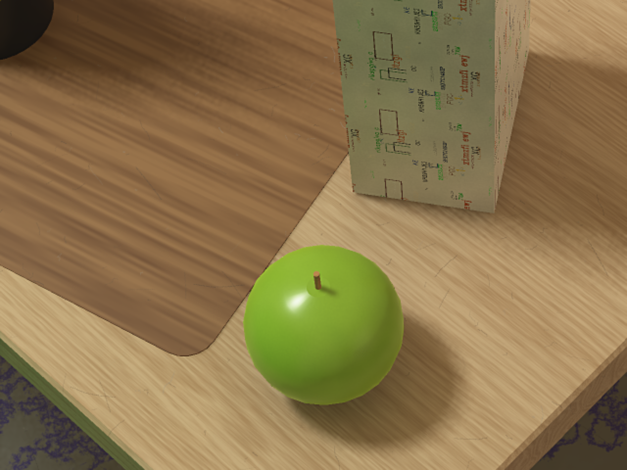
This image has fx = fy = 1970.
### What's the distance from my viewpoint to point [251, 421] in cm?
about 81.9 centimeters

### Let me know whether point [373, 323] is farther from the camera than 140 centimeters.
nope

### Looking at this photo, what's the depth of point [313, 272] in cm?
about 78.5 centimeters

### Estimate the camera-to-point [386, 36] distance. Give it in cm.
about 77.3 centimeters

